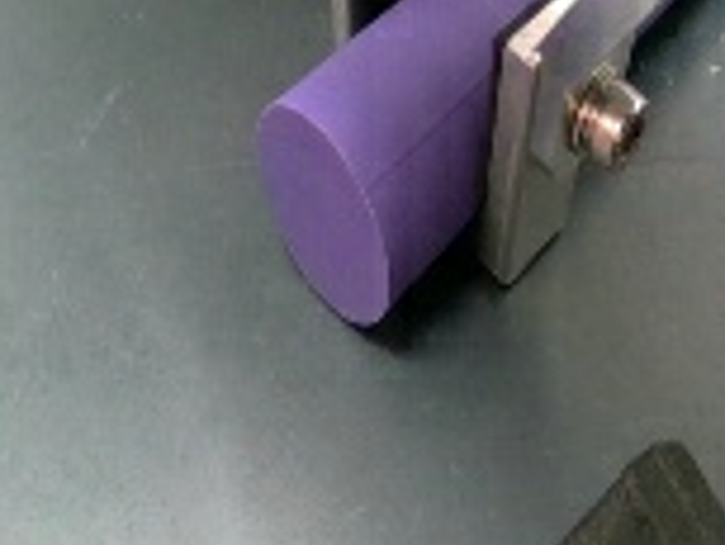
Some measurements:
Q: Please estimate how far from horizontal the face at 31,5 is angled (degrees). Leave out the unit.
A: 0
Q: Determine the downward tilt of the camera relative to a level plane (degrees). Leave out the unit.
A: 49
